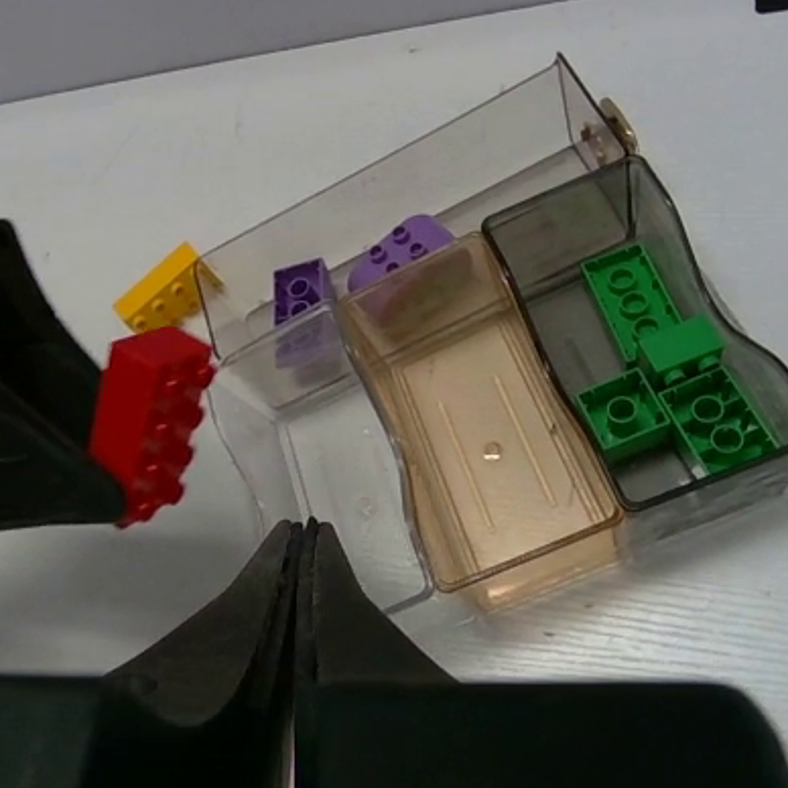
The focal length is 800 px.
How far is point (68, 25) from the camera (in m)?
0.60
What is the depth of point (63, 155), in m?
0.64
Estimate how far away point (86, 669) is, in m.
0.45
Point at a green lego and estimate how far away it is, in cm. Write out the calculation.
Location: (620, 409)
Edges: (607, 381), (643, 451)
Span in pixels = sqrt((643 - 607)^2 + (451 - 381)^2) = 79 px
Real span ≈ 3.6 cm
Depth = focal length * real span / span in pixels = 800 * 3.6 / 79 = 36.5 cm
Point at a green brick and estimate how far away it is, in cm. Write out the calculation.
Location: (685, 350)
Edges: (642, 367), (719, 336)
Span in pixels = sqrt((719 - 642)^2 + (367 - 336)^2) = 83 px
Real span ≈ 3.5 cm
Depth = focal length * real span / span in pixels = 800 * 3.5 / 83 = 33.7 cm
